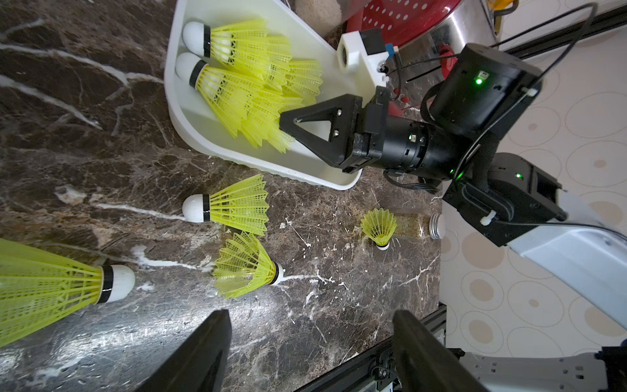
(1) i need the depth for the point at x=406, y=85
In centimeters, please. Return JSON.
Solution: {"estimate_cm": 38.3}
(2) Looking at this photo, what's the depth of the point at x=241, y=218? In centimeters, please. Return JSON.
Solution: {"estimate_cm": 22.3}
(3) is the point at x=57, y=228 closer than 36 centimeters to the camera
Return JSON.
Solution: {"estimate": true}
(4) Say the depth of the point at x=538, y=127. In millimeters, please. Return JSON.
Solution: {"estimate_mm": 613}
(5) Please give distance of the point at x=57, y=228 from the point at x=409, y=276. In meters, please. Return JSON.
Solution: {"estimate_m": 0.612}
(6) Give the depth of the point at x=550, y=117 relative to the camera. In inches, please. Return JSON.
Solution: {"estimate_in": 23.5}
